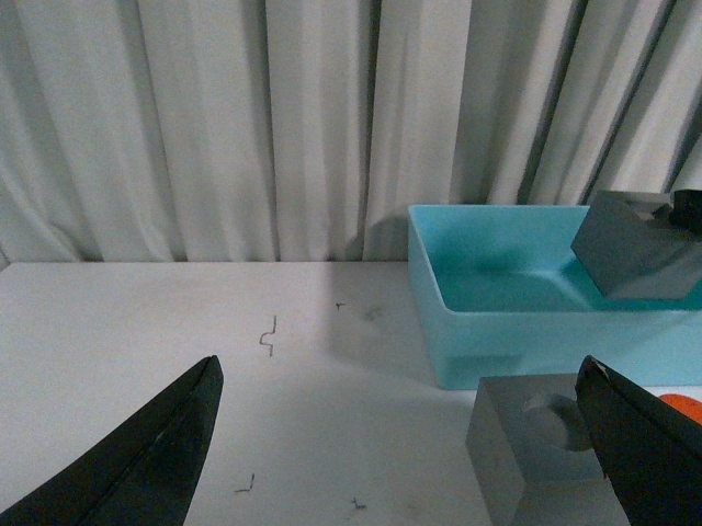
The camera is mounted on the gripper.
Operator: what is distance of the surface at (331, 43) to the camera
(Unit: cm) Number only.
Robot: 46.8
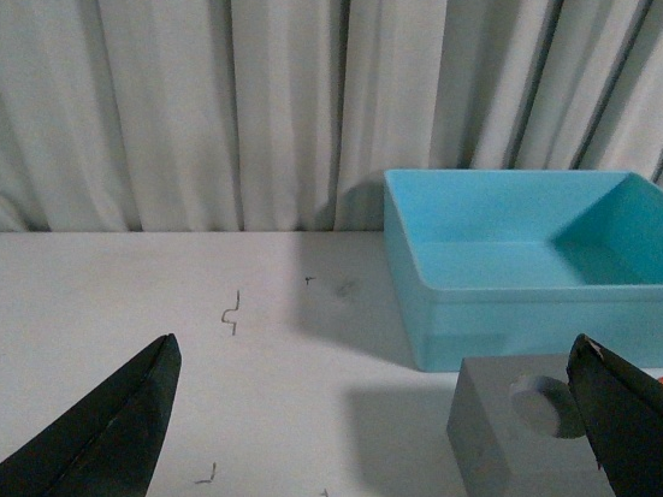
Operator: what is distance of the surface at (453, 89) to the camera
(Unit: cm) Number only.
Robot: 55.6
